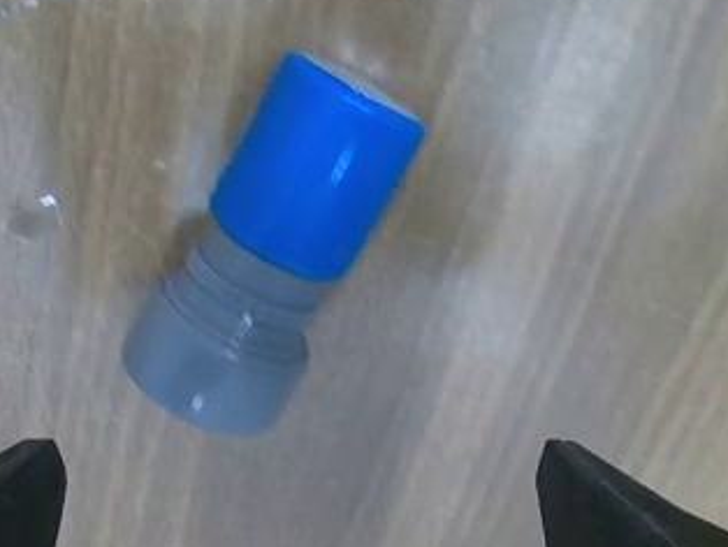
Does a 1 cm opening suffice to grasp the blue-capped stub across its width? Return a boolean.
False
